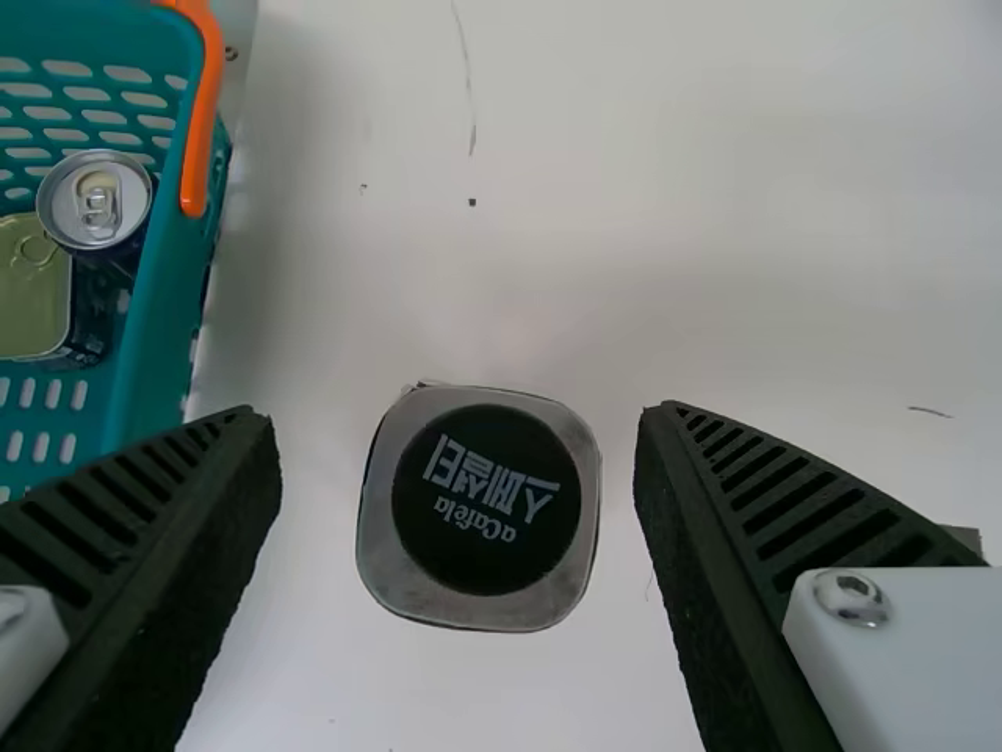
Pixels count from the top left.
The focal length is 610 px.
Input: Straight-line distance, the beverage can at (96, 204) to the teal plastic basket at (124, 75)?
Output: 3.6 inches.
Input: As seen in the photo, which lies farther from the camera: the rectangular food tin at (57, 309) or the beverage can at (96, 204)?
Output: The rectangular food tin.
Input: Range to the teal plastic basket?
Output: 13.2 inches.
